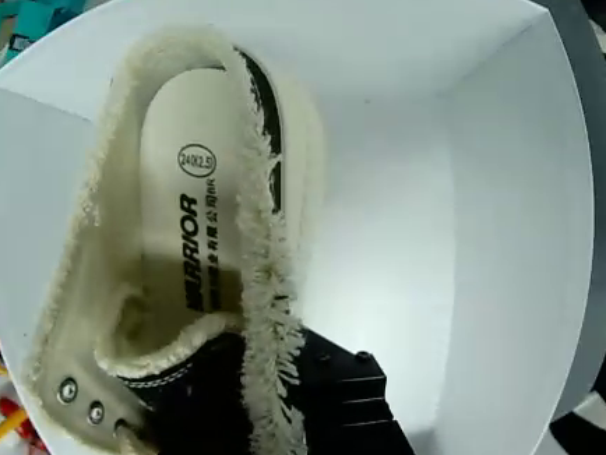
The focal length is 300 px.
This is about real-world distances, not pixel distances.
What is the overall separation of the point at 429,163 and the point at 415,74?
0.238 feet

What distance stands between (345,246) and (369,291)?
40 millimetres

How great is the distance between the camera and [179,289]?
10.6cm

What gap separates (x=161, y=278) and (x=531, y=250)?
0.19 metres

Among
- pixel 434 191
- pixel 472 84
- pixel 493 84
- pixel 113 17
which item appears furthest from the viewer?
pixel 434 191

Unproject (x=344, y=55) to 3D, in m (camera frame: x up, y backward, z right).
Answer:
(0.098, -0.147, 0.025)

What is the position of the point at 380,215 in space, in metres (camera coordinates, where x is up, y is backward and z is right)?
(0.009, -0.217, 0.058)

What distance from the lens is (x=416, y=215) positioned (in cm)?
21.8

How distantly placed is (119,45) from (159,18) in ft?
0.10

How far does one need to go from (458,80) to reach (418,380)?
9.87 inches

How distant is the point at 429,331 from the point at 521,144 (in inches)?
6.53

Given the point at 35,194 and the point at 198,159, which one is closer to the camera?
the point at 198,159

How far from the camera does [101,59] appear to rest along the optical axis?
10.7cm

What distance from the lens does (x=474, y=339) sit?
20.0cm

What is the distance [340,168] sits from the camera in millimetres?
214

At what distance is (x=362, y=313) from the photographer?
223 mm

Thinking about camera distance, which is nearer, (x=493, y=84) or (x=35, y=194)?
(x=35, y=194)

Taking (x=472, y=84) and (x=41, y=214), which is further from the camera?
(x=472, y=84)

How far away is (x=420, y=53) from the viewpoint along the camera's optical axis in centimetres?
14.2

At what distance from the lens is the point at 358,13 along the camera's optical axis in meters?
0.11

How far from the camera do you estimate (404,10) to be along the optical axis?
101mm

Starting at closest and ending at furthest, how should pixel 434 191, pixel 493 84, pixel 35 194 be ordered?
pixel 35 194
pixel 493 84
pixel 434 191

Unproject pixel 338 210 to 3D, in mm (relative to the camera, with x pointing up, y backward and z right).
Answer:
(13, -216, 26)
